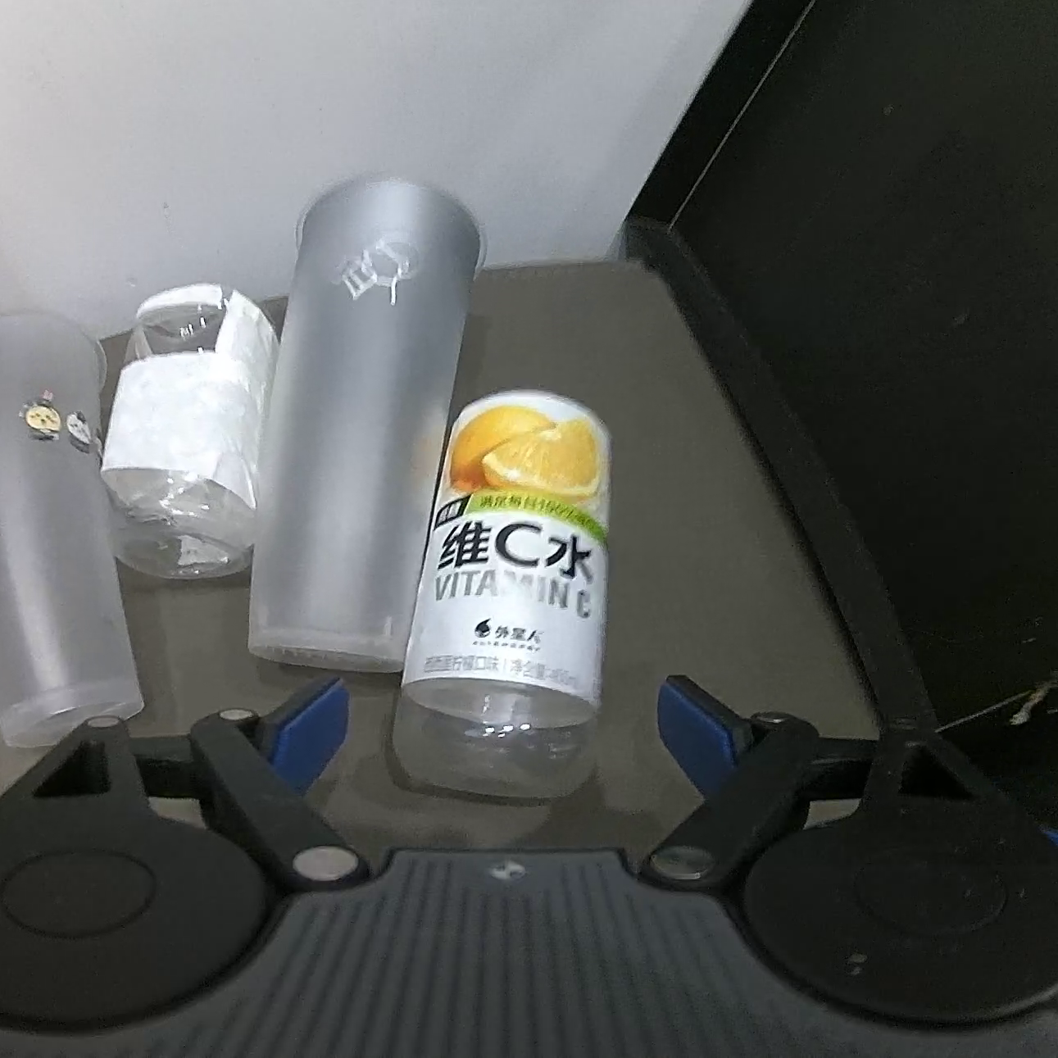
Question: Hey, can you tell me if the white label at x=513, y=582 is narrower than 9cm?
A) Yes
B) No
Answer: A

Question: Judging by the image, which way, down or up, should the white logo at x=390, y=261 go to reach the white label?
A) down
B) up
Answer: A

